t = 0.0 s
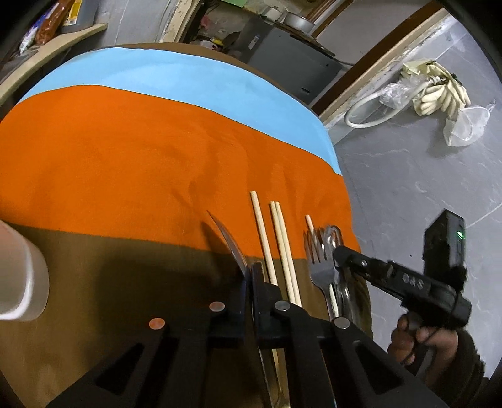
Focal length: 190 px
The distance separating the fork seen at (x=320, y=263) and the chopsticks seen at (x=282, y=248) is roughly 4.5 cm.
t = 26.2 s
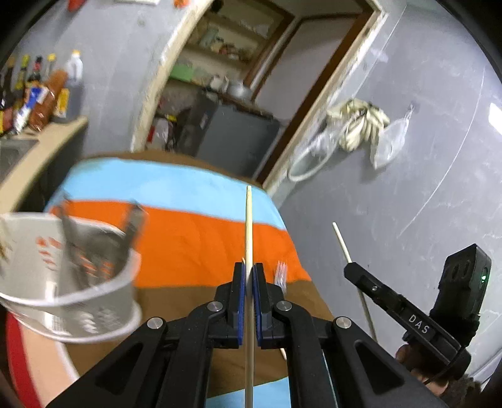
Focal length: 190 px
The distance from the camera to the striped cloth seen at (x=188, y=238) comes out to 31.5 cm.
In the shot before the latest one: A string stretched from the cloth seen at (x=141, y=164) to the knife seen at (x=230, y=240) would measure 8.9 cm.
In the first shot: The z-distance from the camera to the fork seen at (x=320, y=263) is 17.0 cm.
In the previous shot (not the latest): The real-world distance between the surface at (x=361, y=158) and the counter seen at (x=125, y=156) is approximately 84.2 cm.
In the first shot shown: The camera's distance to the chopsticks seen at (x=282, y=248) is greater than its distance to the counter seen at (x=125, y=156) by 3.7 cm.
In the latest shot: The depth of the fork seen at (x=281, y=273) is 36.0 cm.
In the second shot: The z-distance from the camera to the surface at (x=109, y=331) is 13.3 cm.
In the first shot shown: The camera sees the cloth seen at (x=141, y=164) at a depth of 12.6 cm.
